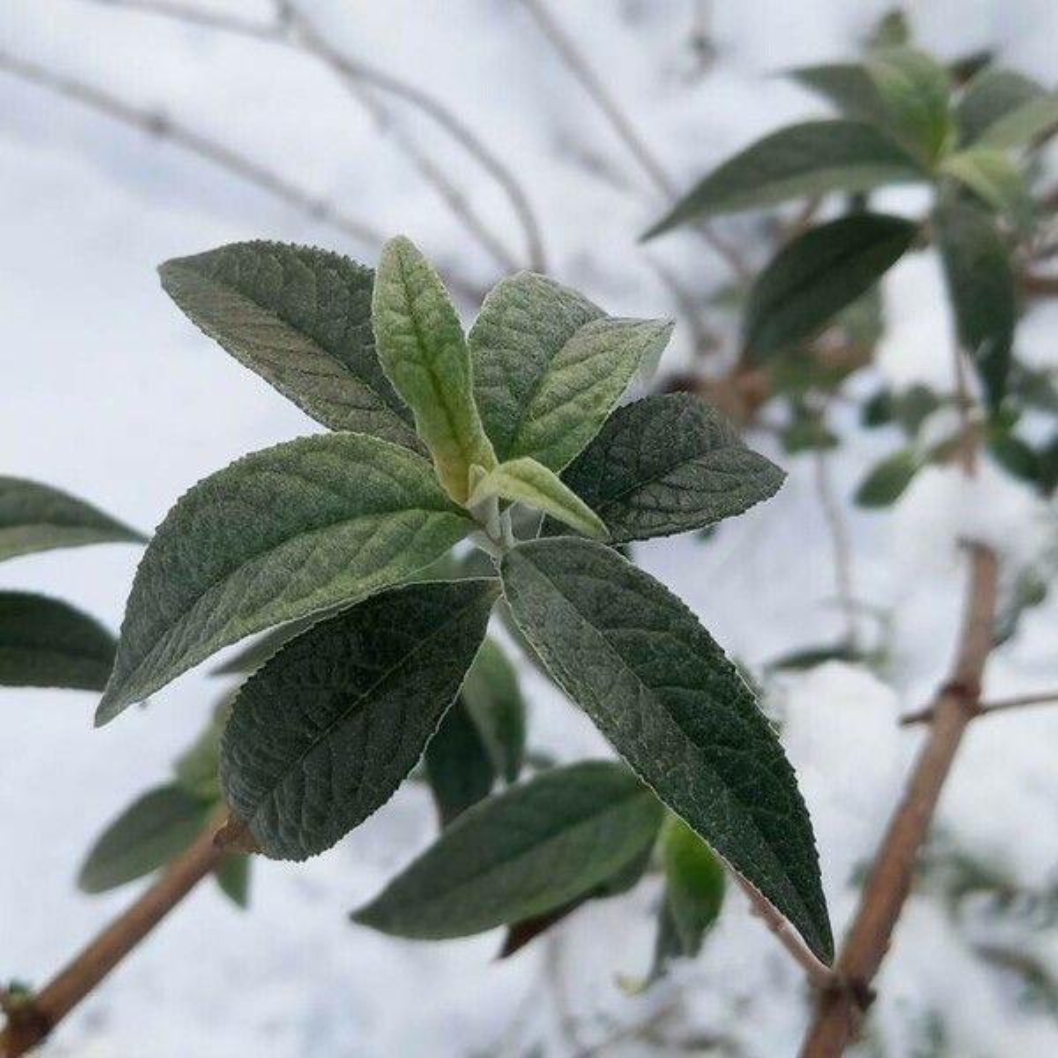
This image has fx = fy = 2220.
* **the green leaf at pixel 670,715 length:** 67 mm.
